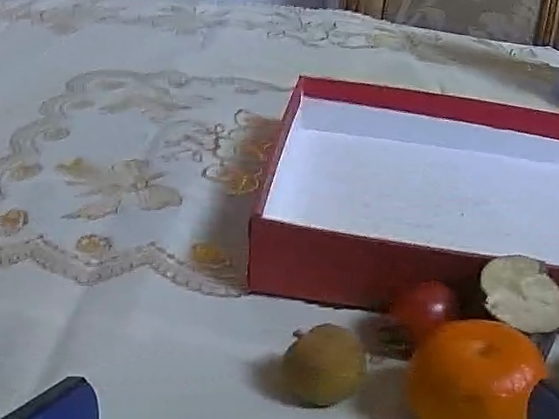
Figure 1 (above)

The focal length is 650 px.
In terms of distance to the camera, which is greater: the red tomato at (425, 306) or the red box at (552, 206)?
the red box

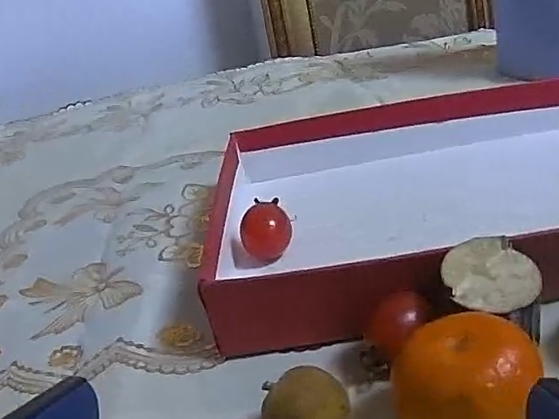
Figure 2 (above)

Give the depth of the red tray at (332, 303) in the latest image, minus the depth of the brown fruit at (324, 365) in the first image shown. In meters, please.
0.036 m

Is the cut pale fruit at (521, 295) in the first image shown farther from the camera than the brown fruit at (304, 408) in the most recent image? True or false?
true

